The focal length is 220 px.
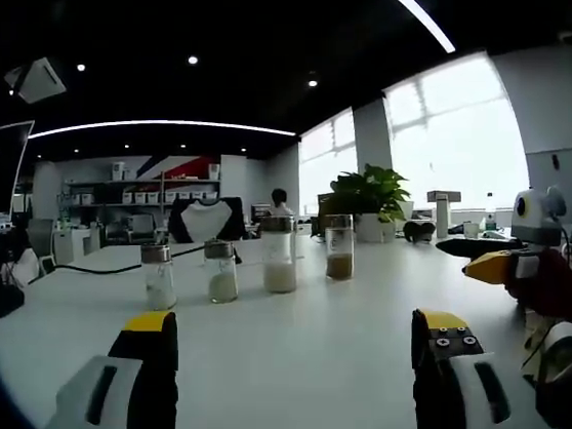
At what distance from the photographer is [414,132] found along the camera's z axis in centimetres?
217.3

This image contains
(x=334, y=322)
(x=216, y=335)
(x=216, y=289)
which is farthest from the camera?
(x=216, y=289)

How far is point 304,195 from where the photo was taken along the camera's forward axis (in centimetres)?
436.1

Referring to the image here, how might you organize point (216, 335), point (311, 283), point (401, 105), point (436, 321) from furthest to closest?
point (401, 105) > point (311, 283) > point (216, 335) > point (436, 321)

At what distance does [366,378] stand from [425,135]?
2702 millimetres

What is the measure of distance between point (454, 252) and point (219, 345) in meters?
0.320

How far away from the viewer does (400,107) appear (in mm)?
2310

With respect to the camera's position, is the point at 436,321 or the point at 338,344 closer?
the point at 436,321

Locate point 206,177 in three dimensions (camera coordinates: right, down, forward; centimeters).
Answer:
(-193.1, -91.0, 493.8)

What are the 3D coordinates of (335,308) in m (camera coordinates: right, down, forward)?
(0.064, 0.122, 0.257)

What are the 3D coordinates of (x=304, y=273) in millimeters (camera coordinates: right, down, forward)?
(40, 125, 447)

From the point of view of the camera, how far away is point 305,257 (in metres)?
0.642

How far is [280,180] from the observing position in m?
5.210

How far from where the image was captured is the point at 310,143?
4.209 meters

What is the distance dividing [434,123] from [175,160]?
5237 mm

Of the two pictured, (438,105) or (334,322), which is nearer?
(334,322)

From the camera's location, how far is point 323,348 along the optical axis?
0.547 feet

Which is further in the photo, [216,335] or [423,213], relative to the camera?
[423,213]

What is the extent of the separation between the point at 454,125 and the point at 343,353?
259.5cm

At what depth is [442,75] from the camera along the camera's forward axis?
5.439ft

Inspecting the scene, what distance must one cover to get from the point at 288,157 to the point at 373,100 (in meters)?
2.554

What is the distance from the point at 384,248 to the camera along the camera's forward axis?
713 mm

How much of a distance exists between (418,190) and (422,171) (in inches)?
8.97
